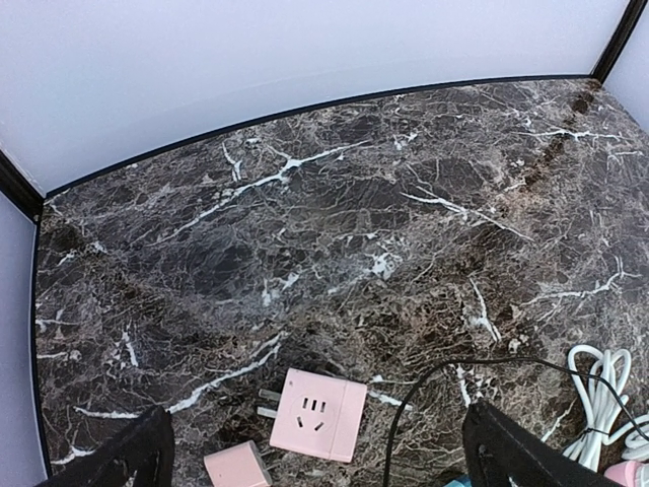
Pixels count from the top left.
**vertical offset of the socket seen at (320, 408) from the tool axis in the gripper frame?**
Go 10.9cm down.

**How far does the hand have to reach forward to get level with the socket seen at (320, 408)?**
About 9.7cm along the axis.

